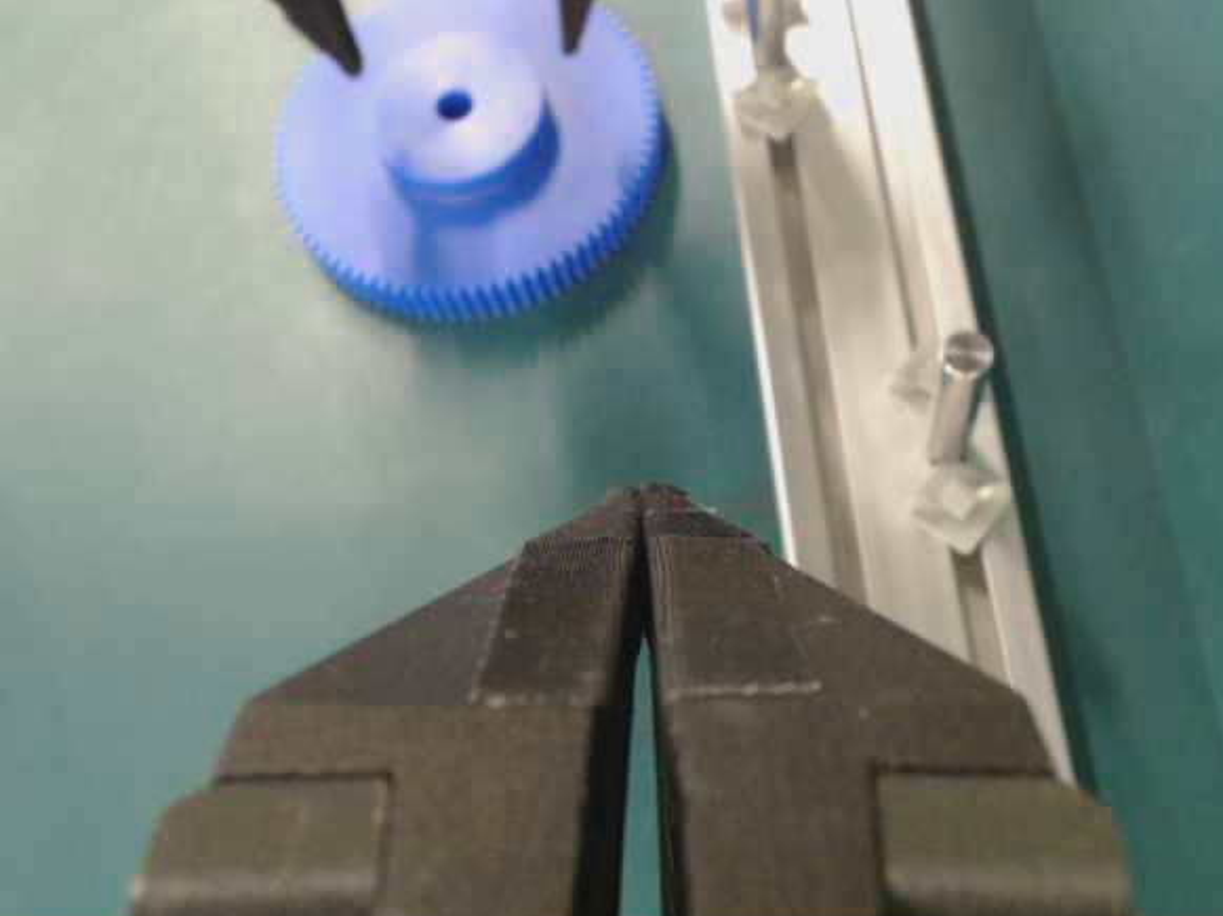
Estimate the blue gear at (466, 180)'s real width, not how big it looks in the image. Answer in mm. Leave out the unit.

119

